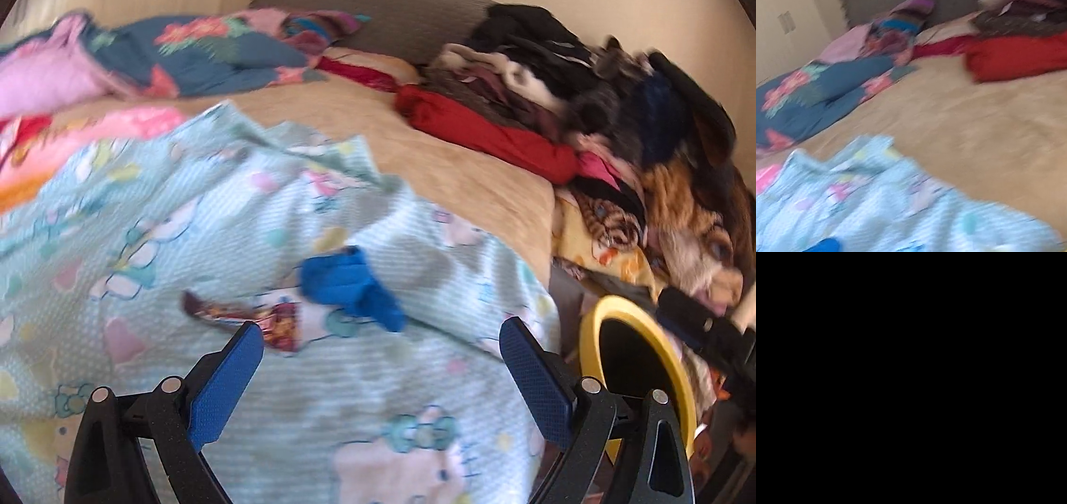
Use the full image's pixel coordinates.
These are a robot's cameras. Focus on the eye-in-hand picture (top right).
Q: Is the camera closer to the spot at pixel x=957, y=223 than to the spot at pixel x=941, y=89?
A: Yes.
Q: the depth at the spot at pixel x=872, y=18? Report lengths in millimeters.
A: ~2004 mm.
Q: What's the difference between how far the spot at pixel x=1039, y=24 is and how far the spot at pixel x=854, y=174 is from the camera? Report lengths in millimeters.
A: ~189 mm.
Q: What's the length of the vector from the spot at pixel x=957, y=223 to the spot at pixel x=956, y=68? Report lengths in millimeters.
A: ~737 mm.
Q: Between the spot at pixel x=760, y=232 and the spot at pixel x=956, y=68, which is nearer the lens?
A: The spot at pixel x=760, y=232.
